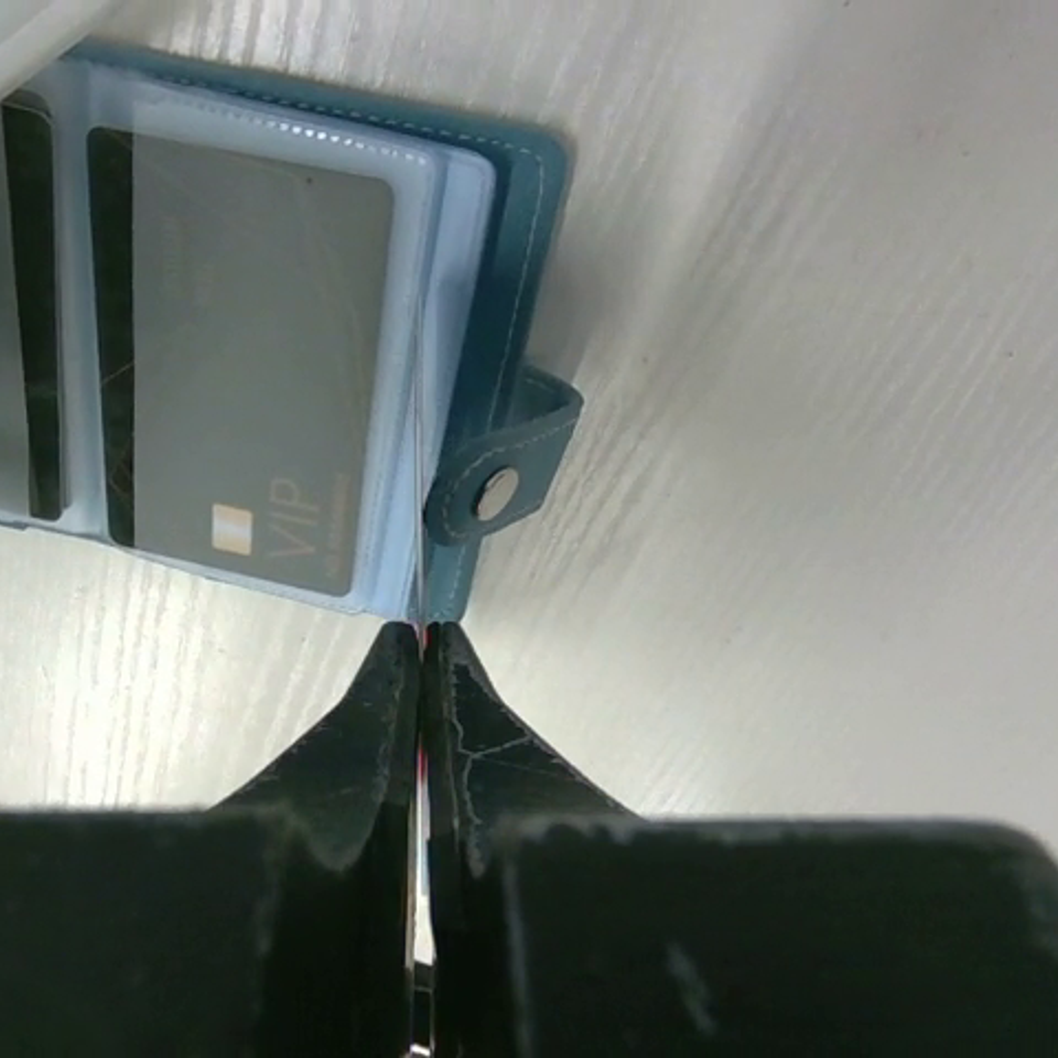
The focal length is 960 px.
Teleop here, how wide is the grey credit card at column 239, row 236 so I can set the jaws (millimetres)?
Approx. 53 millimetres.

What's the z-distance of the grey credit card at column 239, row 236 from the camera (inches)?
Approx. 6.5 inches.

